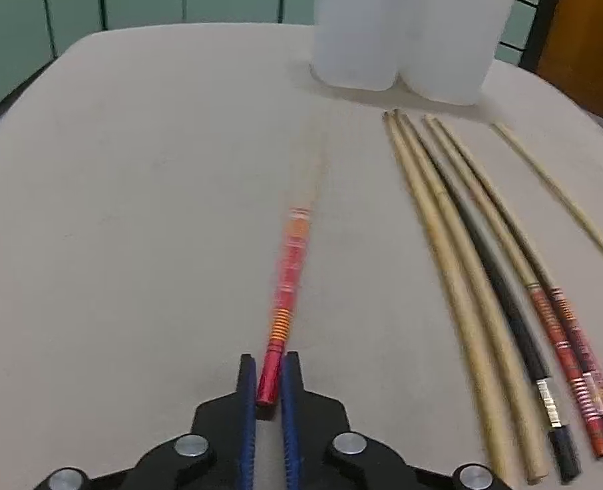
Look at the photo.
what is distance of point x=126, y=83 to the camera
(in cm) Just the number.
26.5
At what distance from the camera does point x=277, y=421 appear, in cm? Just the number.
11.7
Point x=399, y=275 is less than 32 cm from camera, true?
yes
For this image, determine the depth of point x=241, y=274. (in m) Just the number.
0.156
